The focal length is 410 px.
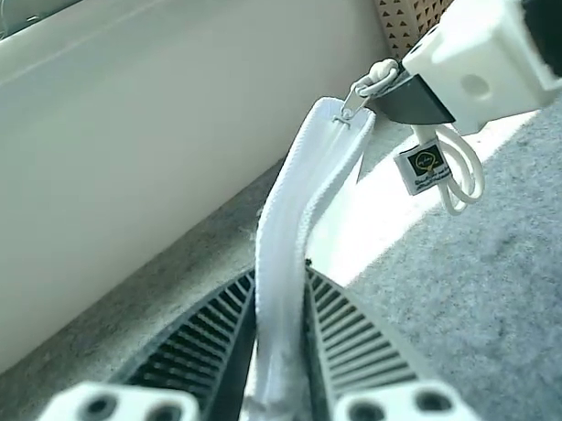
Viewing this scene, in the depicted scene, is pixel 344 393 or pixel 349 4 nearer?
pixel 344 393

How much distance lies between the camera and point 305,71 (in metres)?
0.526

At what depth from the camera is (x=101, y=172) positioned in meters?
0.433

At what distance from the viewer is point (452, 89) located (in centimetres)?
15.2

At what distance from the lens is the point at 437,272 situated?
13.17 inches

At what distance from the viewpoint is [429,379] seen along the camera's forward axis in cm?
8.2

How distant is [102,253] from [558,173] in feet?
1.512

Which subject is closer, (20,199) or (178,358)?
(178,358)

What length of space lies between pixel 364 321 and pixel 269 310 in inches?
1.29

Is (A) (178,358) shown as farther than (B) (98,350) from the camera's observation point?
No

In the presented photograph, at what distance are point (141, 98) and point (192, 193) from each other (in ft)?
0.402

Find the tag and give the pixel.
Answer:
(423,165)

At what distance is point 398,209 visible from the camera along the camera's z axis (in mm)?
416

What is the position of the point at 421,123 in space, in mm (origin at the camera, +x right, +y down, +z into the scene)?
(61, -38, 180)

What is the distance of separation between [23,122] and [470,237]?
0.411 meters

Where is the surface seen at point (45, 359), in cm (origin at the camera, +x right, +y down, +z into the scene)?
(-25.5, 16.1, 45.1)

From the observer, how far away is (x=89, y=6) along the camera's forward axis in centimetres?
37.4

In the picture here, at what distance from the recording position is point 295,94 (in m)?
0.529
